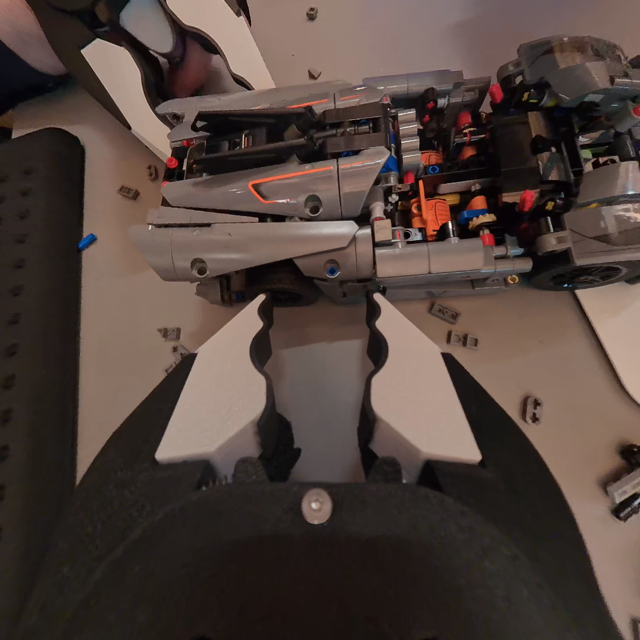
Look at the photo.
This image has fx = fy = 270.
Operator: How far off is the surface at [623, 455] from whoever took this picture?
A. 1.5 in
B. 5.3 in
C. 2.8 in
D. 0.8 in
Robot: B
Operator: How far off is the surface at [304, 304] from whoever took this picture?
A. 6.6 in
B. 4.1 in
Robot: A
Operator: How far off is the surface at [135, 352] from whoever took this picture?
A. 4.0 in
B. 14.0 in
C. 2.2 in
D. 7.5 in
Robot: D
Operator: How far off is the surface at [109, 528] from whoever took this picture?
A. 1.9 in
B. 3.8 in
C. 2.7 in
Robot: A
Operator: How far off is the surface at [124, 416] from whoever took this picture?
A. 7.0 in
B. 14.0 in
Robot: A
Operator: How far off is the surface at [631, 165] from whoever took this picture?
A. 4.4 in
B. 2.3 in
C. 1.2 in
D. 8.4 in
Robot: A
